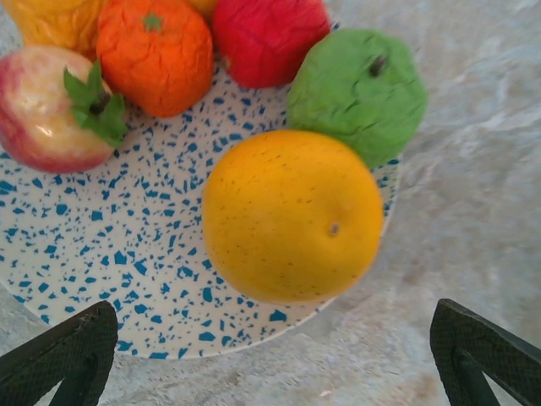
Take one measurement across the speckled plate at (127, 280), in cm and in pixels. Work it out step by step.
Actual size ≈ 14.2 cm
Edge pixels: (131, 115), (178, 358)
Apparent size = √((178 − 131)² + (358 − 115)²) = 248 px
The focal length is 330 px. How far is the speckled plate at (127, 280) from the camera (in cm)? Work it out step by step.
Depth = focal length × actual size / apparent size = 330 × 14.2 / 248 = 18.9 cm
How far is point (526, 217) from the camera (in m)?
0.21
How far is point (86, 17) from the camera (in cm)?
16.8
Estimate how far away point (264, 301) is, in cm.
13.5
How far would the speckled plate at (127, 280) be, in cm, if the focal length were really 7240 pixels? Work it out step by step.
Depth = focal length × actual size / apparent size = 7240 × 14.2 / 248 = 414.5 cm
